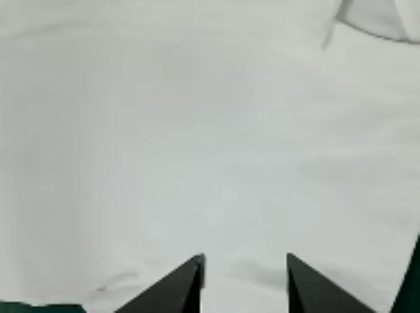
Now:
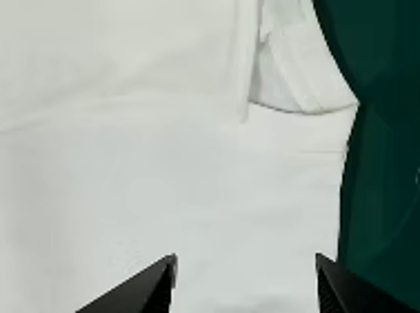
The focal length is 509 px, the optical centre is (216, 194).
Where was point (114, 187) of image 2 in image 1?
[246, 142]
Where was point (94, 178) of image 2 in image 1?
[221, 125]
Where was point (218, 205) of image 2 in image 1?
[387, 194]
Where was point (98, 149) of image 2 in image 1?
[238, 90]
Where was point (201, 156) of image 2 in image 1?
[383, 127]
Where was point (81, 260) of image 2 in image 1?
[176, 221]
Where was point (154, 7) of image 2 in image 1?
out of view
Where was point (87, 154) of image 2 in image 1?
[220, 92]
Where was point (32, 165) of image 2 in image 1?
[139, 91]
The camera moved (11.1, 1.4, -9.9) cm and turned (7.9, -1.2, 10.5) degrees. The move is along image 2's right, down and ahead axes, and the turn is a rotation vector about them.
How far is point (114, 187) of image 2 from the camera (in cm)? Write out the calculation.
Same point in image 1: (246, 142)
Lens distortion: small
Corrected for the turn = (246, 142) rotated by (-7.9, 1.2, -10.5) degrees = (253, 206)
Disparity in x = 253 - 114 = 139 px
Pixels from centre = 253 - 216 = 37 px
Depth = (focal length * move right - pixels from centre * move ahead) / disparity = (509 * 11.1 - 37 * (-9.9)) / 139 = (5649.9 - (-366.3)) / 139 = 6016.2 / 139 = 43.3 cm
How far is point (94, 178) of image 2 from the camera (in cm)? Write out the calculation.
Same point in image 1: (221, 125)
Lens distortion: small
Corrected for the turn = (221, 125) rotated by (-7.9, 1.2, -10.5) degrees = (225, 194)
Disparity in x = 225 - 94 = 131 px
Pixels from centre = 225 - 216 = 9 px
Depth = (focal length * move right - pixels from centre * move ahead) / disparity = (509 * 11.1 - 9 * (-9.9)) / 131 = (5649.9 - (-89.1)) / 131 = 5739 / 131 = 43.8 cm
